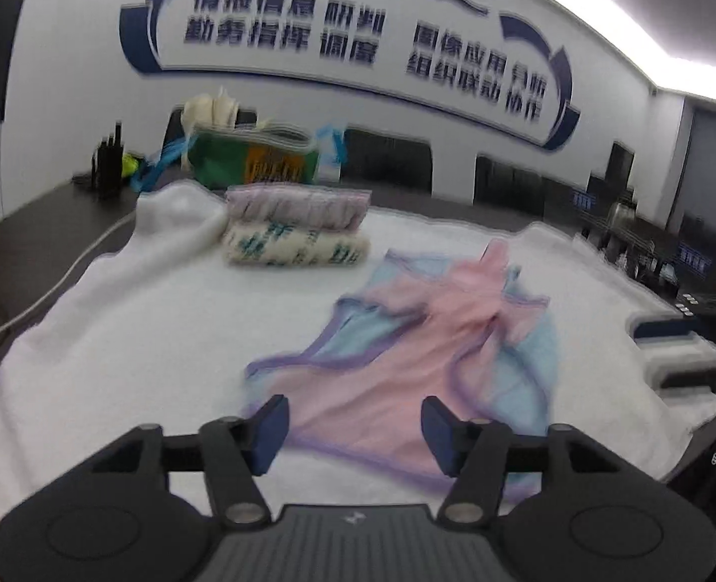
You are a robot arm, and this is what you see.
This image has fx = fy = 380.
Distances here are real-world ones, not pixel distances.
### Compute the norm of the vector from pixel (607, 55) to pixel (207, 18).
roughly 3.81 m

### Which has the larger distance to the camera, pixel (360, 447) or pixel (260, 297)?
pixel (260, 297)

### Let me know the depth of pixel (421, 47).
roughly 2.43 m

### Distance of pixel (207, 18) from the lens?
roughly 1.94 m

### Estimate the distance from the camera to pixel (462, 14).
roughly 2.34 m

